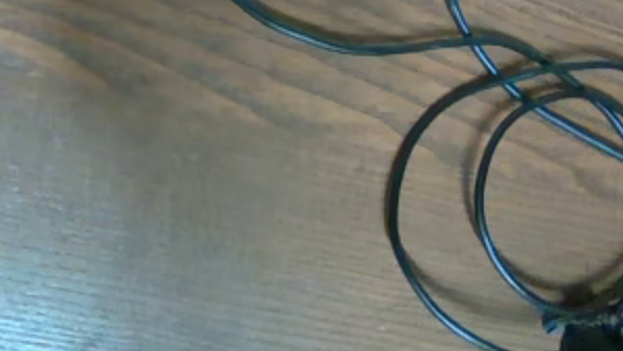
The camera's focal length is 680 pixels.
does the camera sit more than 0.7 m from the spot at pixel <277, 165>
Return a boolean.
false
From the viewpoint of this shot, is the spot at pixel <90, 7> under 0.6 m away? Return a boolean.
true
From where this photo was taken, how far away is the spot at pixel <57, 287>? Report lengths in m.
0.281
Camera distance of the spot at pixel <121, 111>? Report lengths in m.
0.289
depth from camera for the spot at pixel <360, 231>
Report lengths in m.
0.325
